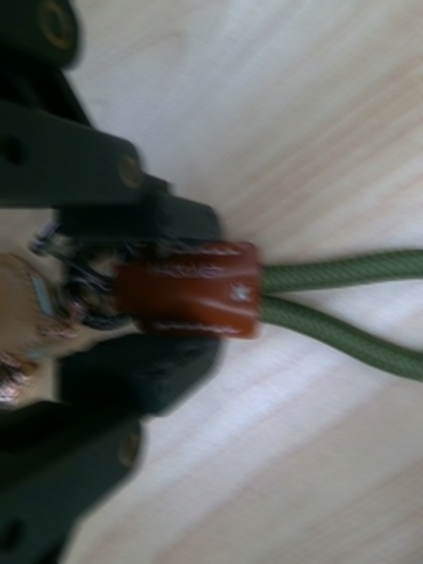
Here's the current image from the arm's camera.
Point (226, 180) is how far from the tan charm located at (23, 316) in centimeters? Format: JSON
{"answer_cm": 7.2}
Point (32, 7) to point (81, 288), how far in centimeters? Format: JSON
{"answer_cm": 5.9}
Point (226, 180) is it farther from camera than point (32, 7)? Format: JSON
{"answer": true}
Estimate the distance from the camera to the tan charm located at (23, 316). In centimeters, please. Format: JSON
{"answer_cm": 11.5}
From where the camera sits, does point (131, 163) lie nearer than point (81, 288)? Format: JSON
{"answer": true}
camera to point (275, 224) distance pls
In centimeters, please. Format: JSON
{"answer_cm": 10.4}
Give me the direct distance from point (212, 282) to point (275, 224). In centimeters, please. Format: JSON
{"answer_cm": 3.2}
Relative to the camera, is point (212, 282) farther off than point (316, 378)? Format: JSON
{"answer": false}
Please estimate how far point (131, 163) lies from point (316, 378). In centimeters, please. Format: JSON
{"answer_cm": 7.4}
